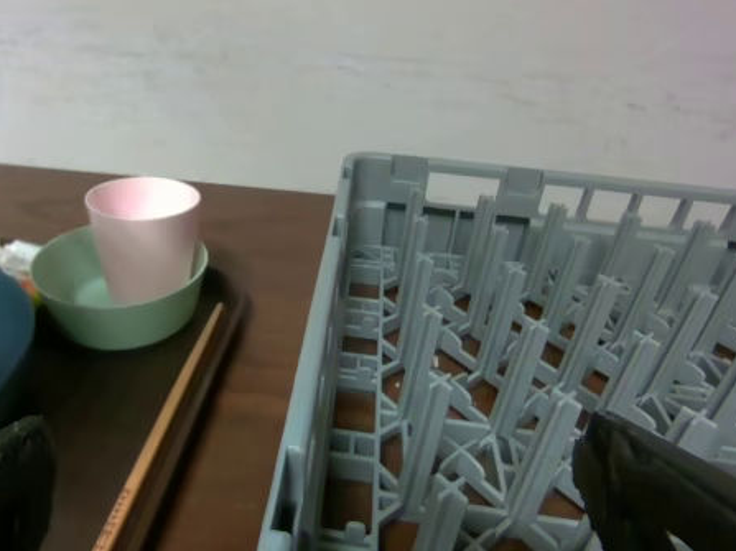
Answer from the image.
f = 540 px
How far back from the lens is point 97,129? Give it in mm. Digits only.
569
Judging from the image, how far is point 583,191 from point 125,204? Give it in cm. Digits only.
38.4
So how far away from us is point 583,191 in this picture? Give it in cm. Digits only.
49.3
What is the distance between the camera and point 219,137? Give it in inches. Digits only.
22.6
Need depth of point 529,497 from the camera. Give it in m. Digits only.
0.252
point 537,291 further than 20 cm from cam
Yes
